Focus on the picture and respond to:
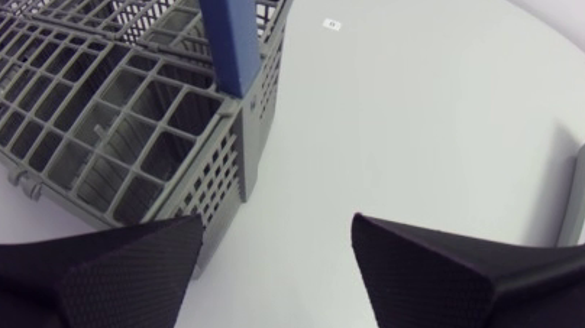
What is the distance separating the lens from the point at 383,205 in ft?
0.773

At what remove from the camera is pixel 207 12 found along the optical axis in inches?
3.58

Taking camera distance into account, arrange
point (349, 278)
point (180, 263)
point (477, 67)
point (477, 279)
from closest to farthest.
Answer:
point (477, 279)
point (180, 263)
point (349, 278)
point (477, 67)

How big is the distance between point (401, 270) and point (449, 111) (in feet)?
0.818

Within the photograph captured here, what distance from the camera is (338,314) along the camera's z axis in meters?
0.198

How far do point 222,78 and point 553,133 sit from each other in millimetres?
372

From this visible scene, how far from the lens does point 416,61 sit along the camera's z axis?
311 mm

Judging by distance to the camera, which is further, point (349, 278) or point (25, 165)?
point (349, 278)

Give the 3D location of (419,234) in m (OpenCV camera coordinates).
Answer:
(0.032, 0.018, 0.078)

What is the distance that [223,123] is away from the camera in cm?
12.1

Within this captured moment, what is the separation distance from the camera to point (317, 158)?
24.9cm

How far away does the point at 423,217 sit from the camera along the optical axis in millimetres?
234

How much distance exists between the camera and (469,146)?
10.57 inches

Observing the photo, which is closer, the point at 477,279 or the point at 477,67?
the point at 477,279

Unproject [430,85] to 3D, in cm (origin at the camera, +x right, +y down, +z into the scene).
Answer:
(13.7, -7.5, 29.7)

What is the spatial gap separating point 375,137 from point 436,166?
0.058 meters

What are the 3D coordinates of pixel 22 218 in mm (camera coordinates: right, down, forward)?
(-214, 50, 195)

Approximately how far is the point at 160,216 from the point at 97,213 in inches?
0.93

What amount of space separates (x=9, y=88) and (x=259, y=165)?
17.5 centimetres

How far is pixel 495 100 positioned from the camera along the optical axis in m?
0.301

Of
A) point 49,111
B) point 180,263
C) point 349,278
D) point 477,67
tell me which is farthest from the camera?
point 477,67

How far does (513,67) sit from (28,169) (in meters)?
0.463

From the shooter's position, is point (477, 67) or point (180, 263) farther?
point (477, 67)
